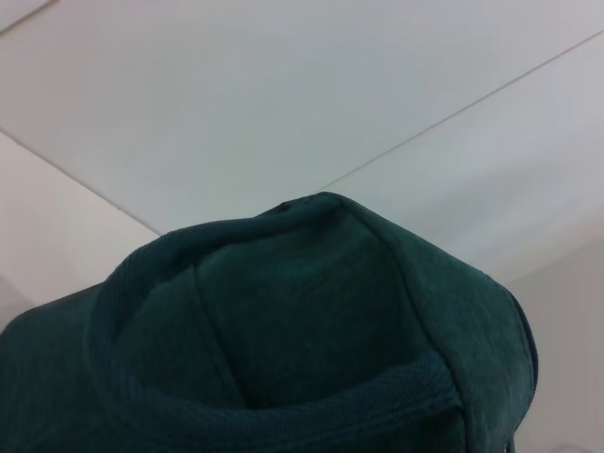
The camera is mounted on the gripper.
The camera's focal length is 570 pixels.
### I want to know how far the point at (165, 135) is from the camera. In inches, please.
19.5

### How much distance separates the camera from the point at (585, 71), in inches?
27.9

### Which has the larger distance to the camera, the point at (41, 134) or the point at (363, 64)?
point at (363, 64)

### which is nearer, the point at (573, 19) or the point at (169, 35)
point at (169, 35)

